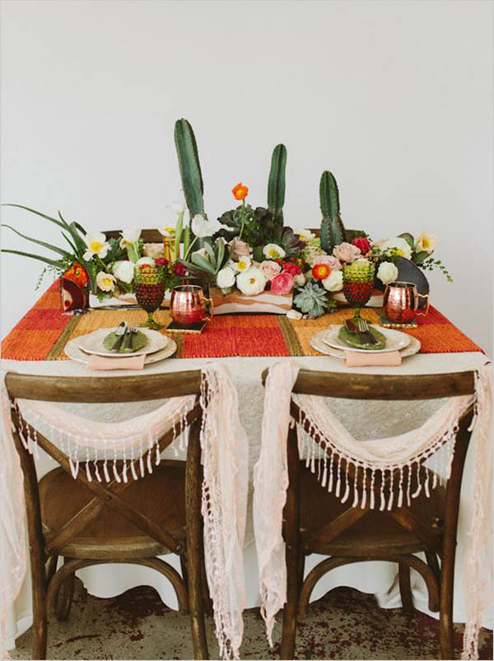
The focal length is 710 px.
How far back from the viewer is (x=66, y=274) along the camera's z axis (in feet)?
6.86

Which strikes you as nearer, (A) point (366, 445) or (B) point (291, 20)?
(A) point (366, 445)

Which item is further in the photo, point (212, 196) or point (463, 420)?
point (212, 196)

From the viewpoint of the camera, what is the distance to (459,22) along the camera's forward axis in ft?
11.2

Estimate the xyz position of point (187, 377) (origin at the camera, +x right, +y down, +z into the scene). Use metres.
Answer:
(-0.11, 0.09, 1.28)

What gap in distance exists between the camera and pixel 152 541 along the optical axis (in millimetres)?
1483

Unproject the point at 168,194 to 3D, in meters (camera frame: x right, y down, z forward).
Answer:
(-0.40, -0.68, 3.57)

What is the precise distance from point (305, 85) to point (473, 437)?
237 centimetres

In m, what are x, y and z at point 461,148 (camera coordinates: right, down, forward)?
(1.08, -0.91, 3.56)

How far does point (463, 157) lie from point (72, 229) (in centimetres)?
224

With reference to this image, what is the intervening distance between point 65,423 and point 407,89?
9.05 ft

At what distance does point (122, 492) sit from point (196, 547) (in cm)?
20

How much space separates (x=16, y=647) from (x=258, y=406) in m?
0.93

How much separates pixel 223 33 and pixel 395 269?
184cm

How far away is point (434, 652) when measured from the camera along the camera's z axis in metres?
1.85

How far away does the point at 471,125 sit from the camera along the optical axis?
3531 mm

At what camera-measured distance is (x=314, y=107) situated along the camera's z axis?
11.4 feet

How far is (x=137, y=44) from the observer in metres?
3.39

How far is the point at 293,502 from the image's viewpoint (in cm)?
144

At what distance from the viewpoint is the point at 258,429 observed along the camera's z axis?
1622 mm

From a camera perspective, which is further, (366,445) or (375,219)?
(375,219)
